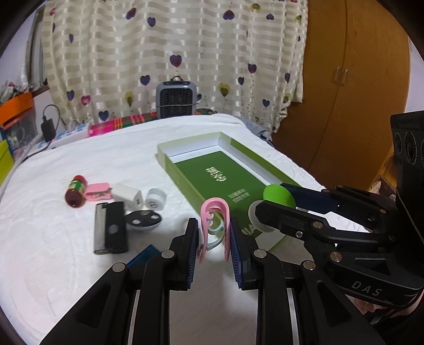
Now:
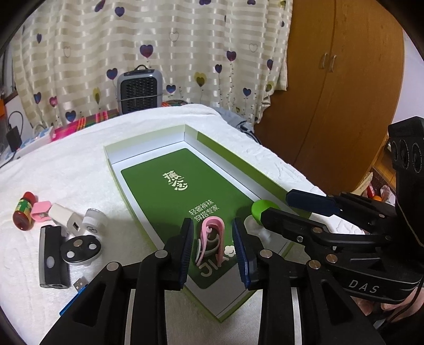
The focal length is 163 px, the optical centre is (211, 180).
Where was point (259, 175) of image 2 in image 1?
[279, 172]
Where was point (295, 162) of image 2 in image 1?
[309, 170]
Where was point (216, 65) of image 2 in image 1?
[239, 78]
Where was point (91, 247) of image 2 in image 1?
[153, 217]
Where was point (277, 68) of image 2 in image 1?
[294, 81]
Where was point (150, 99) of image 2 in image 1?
[186, 107]
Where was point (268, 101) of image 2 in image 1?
[285, 112]
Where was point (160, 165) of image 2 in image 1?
[202, 162]
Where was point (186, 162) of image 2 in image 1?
[222, 161]
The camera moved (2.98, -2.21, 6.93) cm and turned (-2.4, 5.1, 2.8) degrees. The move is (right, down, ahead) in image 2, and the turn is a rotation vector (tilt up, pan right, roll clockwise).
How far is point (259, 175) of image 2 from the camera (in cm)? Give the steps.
Same point in image 1: (279, 172)
Lens distortion: small
Without the rotation = (279, 172) rotated by (2.4, -5.1, -2.8) degrees = (262, 163)
Shift in y = 163 - 175 = -12 px
Pixels from centre = 163 - 180 = -17 px
Depth = (focal length · move down - pixels from centre · move ahead) / shift = (163 · (-2.21) - (-17) · 6.93) / (-12) = (-360.23 - (-117.81)) / (-12) = -242.42 / (-12) = 20.2 cm
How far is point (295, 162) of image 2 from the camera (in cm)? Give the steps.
Same point in image 1: (309, 170)
Lens distortion: too large to triangulate
Depth by eye ≈ 89.1 cm
